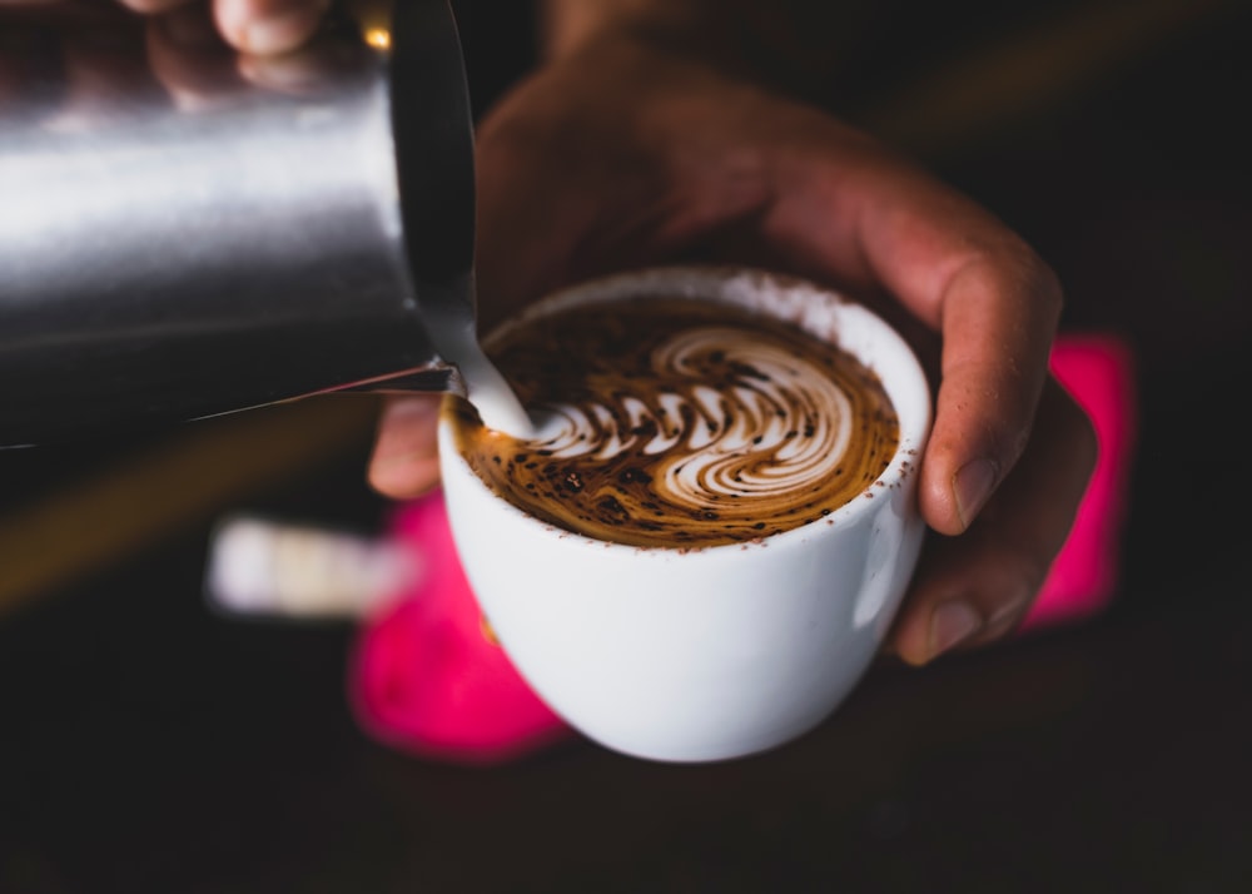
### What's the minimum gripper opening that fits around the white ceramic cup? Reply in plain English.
roughly 9.2 cm

